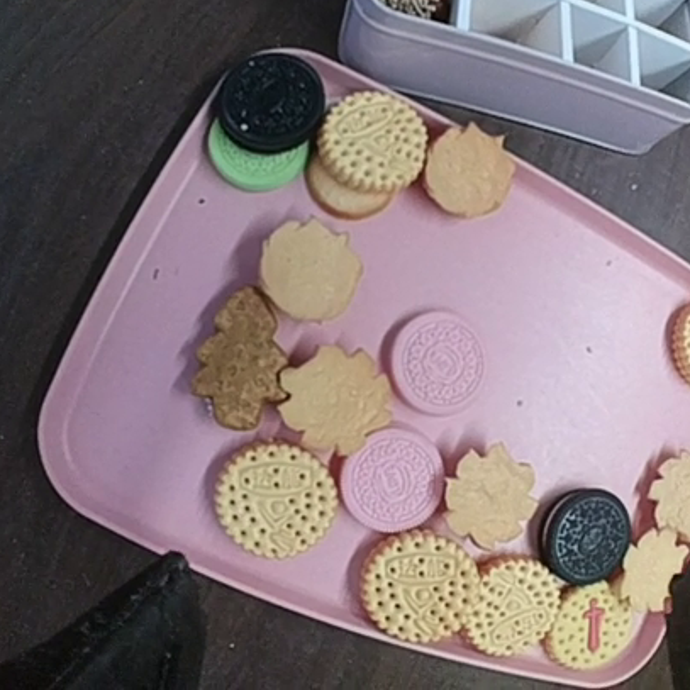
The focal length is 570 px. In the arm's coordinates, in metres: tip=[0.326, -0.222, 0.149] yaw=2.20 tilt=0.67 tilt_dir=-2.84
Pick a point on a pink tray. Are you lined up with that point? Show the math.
Pink tray: pixel (568, 292)
Going straight down, the gripper lands at: (353, 496)
Error right in the image ≈ 0.100 m
Error up in the image ≈ 0.092 m
Image right, in the arm's axes = (cos(yaw), sin(yaw)) = (cos(2.20), sin(2.20)) = (-0.589, 0.808)
Image up, in the arm's axes = (-sin(yaw), cos(yaw)) = (-0.808, -0.589)
Move = error right × image right + error up × image up = 0.100 × (-0.589, 0.808) + 0.092 × (-0.808, -0.589) = (-0.133, 0.027) m
New position = tip + move = (0.326, -0.222) + (-0.133, 0.027) = (0.193, -0.195) m
Distance to move = √((-0.133)² + 0.027²) = 0.136 m
Lined up (within 0.02 m)? 0.136 ≥ 0.02, so no
